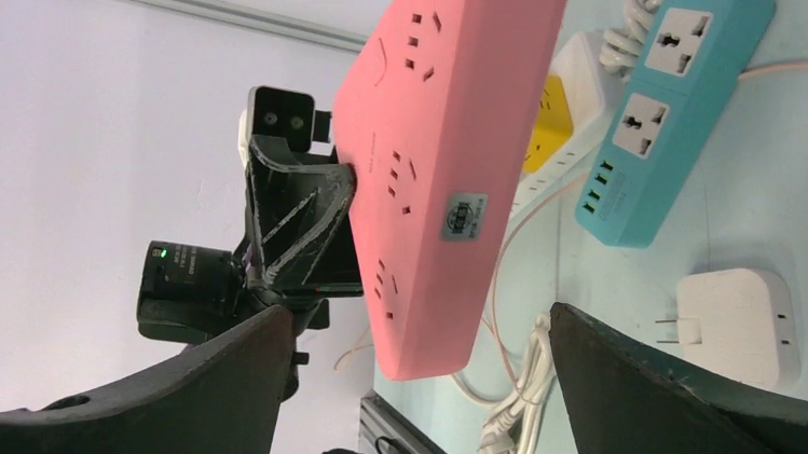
sensor-to-yellow cube socket distance (cm) = 34.3
sensor-to-teal power strip near [706, 33] distance (cm) = 24.9
sensor-to-white power strip near [594, 91] distance (cm) = 33.2
